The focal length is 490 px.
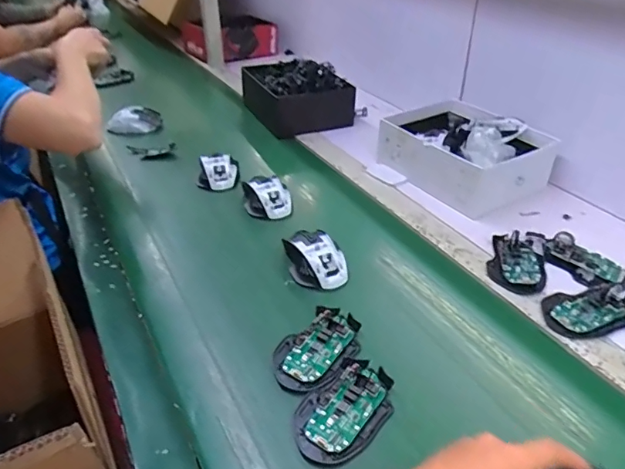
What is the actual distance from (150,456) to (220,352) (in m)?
0.130

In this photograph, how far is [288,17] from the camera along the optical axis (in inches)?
58.49

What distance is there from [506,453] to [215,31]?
126.2 centimetres

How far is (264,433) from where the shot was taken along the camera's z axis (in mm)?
462

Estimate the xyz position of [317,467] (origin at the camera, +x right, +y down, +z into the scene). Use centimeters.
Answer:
(0.4, 20.8, 43.2)

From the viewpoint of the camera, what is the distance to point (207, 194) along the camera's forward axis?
2.801ft

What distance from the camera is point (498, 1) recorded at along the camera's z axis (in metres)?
0.850

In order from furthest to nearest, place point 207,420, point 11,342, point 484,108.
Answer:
1. point 484,108
2. point 11,342
3. point 207,420

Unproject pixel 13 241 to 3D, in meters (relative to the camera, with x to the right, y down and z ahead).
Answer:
(-0.478, 0.010, 0.777)

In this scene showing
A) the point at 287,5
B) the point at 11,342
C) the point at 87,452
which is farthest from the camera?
the point at 287,5

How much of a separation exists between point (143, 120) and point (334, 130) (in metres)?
0.397

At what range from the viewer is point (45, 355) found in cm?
75.8

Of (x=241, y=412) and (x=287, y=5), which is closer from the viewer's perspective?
(x=241, y=412)

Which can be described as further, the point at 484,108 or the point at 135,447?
the point at 484,108

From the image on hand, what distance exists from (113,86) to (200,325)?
33.52 inches

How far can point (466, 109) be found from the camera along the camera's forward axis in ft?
3.097

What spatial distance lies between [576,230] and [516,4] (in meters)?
0.402

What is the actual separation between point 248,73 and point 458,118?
1.560ft

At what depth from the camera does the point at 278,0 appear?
1.461 m

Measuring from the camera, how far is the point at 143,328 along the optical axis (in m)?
0.572

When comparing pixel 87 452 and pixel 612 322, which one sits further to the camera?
pixel 612 322

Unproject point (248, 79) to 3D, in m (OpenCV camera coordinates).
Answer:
(-0.144, -0.351, 1.097)

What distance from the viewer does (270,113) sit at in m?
0.991
